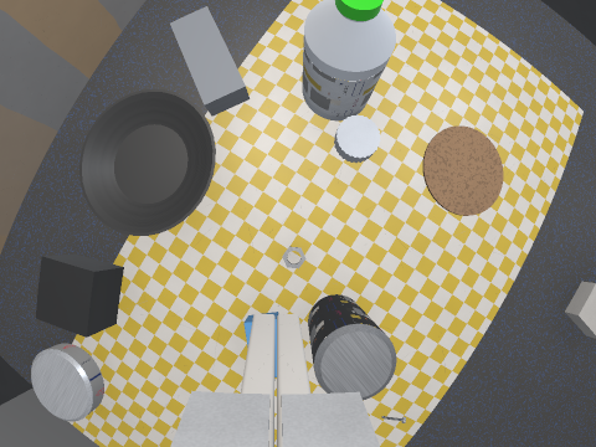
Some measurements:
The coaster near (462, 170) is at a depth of 35.6 cm.
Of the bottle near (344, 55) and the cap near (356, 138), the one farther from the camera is the cap.
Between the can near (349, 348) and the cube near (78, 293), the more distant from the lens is the cube.
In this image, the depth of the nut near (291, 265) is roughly 34.5 cm.
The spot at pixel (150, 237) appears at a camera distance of 35.6 cm.
